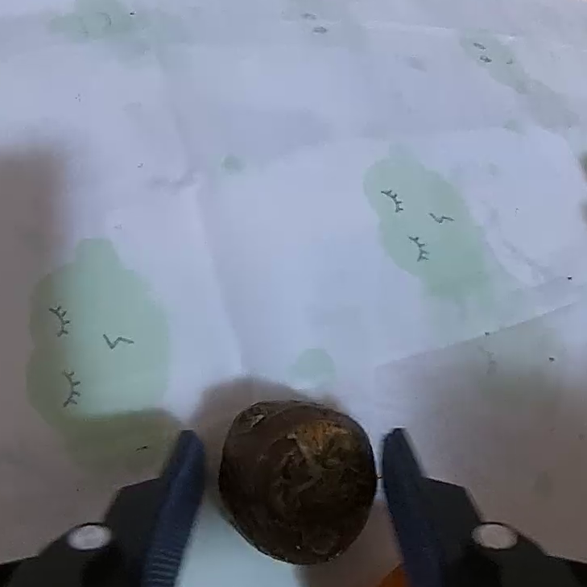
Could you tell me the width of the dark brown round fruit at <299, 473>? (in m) That'd be about 0.037m.
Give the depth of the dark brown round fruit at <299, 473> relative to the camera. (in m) Around 0.106m.
